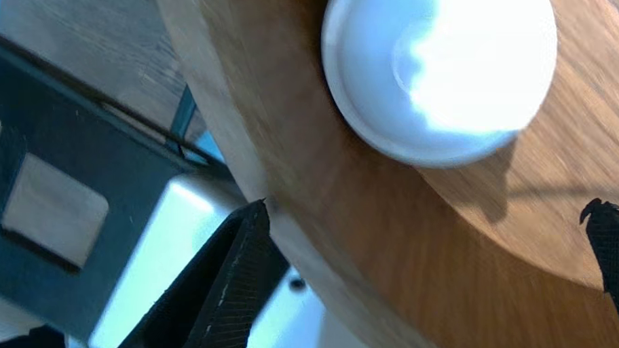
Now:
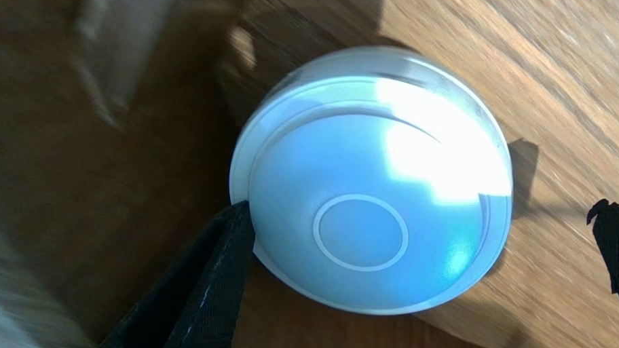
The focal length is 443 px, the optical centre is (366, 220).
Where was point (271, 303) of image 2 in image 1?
[365, 166]
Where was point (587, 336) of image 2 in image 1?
out of view
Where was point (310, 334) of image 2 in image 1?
[392, 200]
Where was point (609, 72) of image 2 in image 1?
out of view
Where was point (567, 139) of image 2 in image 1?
out of view
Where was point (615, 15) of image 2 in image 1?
out of view
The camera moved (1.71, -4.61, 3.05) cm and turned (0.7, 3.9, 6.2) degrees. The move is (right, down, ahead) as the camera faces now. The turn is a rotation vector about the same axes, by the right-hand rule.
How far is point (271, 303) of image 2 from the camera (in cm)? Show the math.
In image 1: (365, 166)
Lens distortion: small
Without the rotation = (365, 166) rotated by (-0.7, -3.9, -6.2) degrees = (329, 173)
Parallax in y = 173 - 303 = -130 px
Pixels from centre = 173 - 220 = -47 px
Depth = (focal length * move down - pixels from centre * move ahead) / parallax = (443 * (-4.61) - (-47) * 3.05) / (-130) = (-2042.23 - (-143.35)) / (-130) = -1898.88 / (-130) = 14.6 cm
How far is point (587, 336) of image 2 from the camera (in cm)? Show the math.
In image 1: out of view, so can't triangulate
Depth by eye ≈ 20.9 cm
